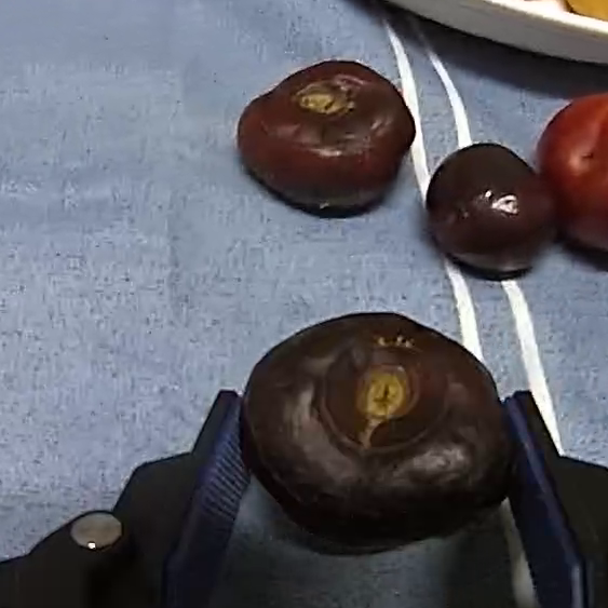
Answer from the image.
**Question:** Should the dark brown fruit @ x=488, y=206 go left or right if it is to be horizontally centred in this photo?
**Answer:** left

**Question:** Based on the photo, is the dark brown fruit @ x=488, y=206 narrow enough to grip with fingers that open to 17 mm?
**Answer:** No.

